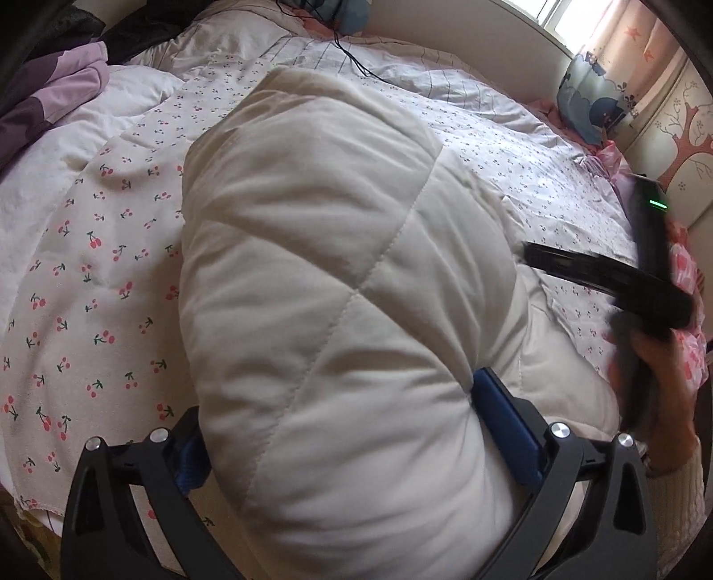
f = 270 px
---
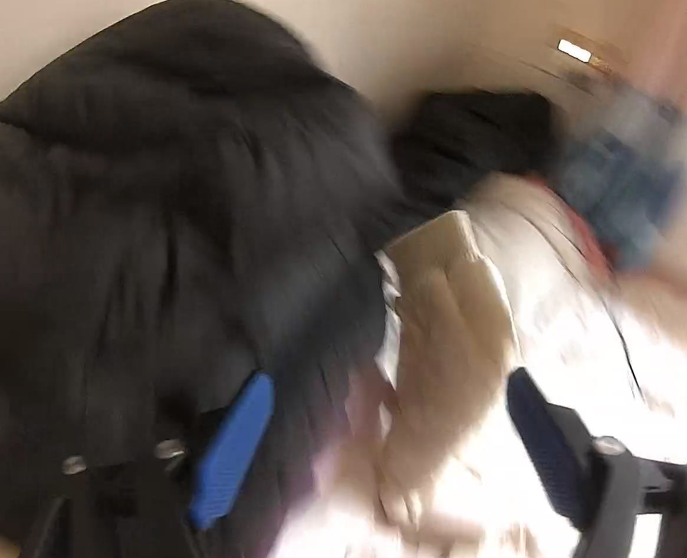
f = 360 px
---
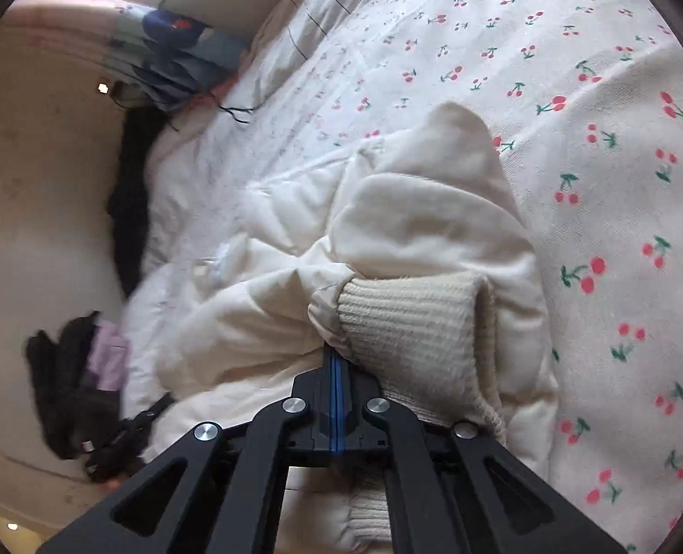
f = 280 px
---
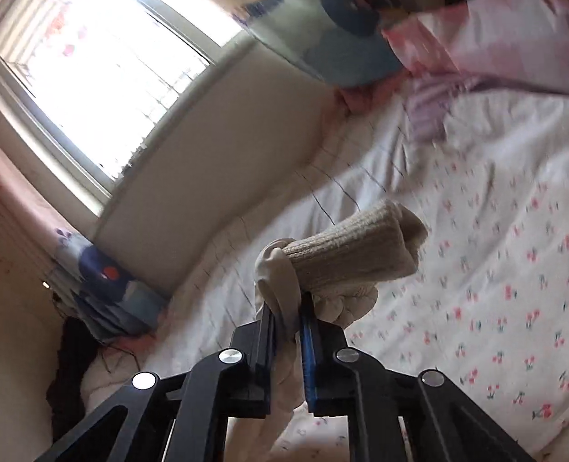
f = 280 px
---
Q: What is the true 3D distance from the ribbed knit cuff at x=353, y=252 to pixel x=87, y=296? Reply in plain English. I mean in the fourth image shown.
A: A string stretched from the ribbed knit cuff at x=353, y=252 to pixel x=87, y=296 would measure 112.6 centimeters.
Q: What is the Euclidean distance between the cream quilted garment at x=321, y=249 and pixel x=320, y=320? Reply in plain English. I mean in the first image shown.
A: The real-world distance between the cream quilted garment at x=321, y=249 and pixel x=320, y=320 is approximately 2.0 centimeters.
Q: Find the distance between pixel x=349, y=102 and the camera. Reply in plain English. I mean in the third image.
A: The distance between the camera and pixel x=349, y=102 comes out to 24.2 centimeters.
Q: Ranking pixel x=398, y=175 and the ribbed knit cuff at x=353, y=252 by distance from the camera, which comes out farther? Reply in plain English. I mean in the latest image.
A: Comparing how far pixel x=398, y=175 and the ribbed knit cuff at x=353, y=252 are from the camera, the farther is pixel x=398, y=175.
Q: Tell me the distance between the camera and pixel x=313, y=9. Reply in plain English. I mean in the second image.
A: The range from the camera to pixel x=313, y=9 is 43.4 centimeters.
